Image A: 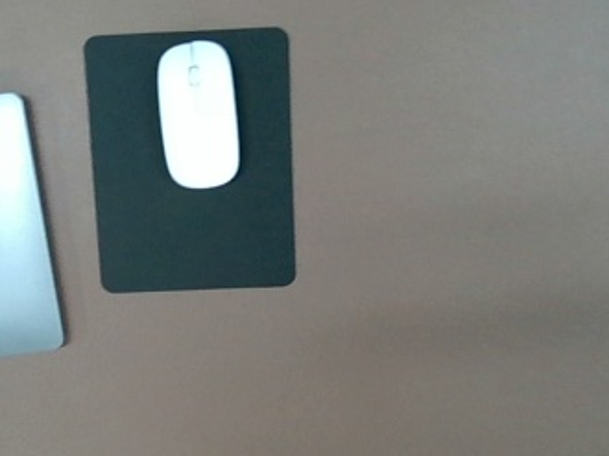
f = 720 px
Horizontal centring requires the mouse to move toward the right.
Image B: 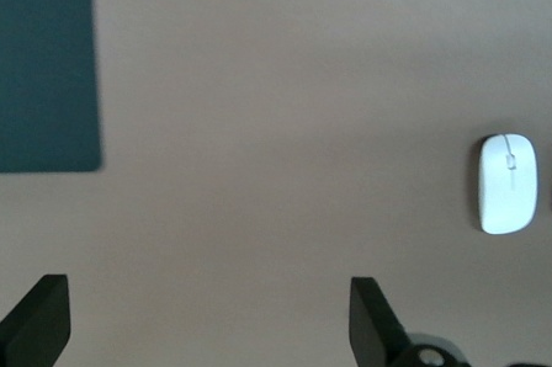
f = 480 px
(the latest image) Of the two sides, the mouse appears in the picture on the right.
